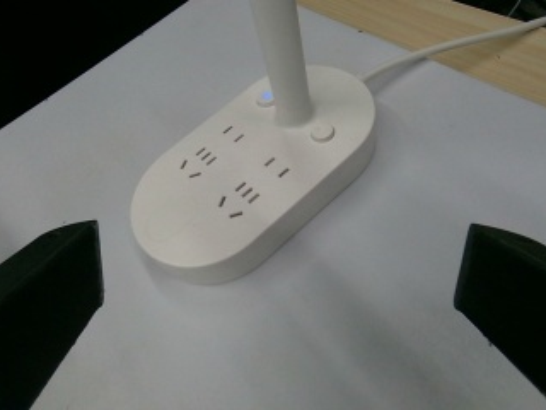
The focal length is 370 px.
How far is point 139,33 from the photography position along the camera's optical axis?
46.6 centimetres

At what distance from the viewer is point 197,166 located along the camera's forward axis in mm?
241

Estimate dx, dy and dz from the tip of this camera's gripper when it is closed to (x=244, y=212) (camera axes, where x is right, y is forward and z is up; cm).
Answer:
(-1.5, 10.2, 0.2)

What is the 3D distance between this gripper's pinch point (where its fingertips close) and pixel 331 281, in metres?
0.113

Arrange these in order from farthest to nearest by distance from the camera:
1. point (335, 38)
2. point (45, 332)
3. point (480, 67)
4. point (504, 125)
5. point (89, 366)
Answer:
1. point (335, 38)
2. point (480, 67)
3. point (504, 125)
4. point (89, 366)
5. point (45, 332)

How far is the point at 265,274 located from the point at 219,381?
6.5cm

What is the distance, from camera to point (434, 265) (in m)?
0.208

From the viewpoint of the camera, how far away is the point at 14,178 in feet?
1.052

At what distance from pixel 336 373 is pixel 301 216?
87 millimetres

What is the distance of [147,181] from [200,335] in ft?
0.345

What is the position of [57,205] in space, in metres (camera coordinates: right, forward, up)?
(-0.179, 0.291, -0.001)

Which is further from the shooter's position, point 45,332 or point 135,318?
point 135,318

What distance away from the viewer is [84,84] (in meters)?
0.376

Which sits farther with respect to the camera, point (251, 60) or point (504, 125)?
point (251, 60)

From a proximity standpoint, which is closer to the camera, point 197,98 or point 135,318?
point 135,318

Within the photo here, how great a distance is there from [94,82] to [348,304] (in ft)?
1.110

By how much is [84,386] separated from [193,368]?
0.069m

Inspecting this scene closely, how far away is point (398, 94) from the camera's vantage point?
0.278 meters

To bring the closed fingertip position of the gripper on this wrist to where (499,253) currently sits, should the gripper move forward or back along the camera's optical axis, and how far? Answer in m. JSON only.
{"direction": "back", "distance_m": 0.030}

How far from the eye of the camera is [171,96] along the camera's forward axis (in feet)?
1.095

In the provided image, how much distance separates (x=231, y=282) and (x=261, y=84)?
143 mm

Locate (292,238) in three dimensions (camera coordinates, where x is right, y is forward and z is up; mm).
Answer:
(12, 234, -21)

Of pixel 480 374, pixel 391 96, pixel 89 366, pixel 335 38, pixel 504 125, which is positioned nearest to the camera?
pixel 480 374

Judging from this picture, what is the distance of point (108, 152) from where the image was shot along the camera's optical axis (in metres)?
0.311

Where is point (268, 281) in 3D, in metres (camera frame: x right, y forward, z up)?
(-0.003, 0.222, -0.045)

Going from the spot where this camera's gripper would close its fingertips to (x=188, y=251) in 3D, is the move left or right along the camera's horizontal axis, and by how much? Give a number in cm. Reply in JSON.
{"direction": "left", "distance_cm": 4.7}

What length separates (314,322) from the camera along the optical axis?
204mm
